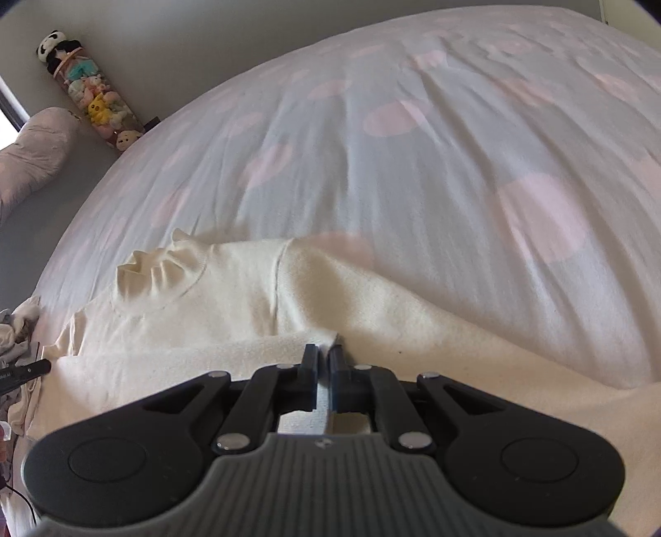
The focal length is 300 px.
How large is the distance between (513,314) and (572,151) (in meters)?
0.155

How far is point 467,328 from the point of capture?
14.1cm

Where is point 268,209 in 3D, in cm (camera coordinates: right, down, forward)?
(-4.9, -5.9, 26.4)

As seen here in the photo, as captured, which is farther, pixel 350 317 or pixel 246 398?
pixel 350 317

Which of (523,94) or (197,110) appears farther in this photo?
(197,110)

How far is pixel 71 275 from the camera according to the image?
433mm

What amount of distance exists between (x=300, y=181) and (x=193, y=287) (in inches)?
5.18

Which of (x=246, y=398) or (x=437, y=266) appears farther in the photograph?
(x=437, y=266)

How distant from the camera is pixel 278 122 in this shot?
37.9cm

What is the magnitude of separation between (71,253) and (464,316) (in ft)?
2.450

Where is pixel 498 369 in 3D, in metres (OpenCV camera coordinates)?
(0.081, 0.043, 0.124)

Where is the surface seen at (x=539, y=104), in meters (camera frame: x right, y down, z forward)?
(0.206, -0.166, 0.209)

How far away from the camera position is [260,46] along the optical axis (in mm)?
1270

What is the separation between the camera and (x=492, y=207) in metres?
0.174

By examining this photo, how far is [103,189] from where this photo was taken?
695 mm

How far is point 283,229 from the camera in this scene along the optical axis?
9.44 inches

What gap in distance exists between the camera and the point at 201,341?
0.668 ft

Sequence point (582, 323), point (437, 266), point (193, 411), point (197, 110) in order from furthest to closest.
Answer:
1. point (197, 110)
2. point (437, 266)
3. point (582, 323)
4. point (193, 411)

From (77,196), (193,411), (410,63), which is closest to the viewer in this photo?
(193,411)

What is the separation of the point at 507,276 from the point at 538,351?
0.150 feet

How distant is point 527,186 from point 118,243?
490 millimetres

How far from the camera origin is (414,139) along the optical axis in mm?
242
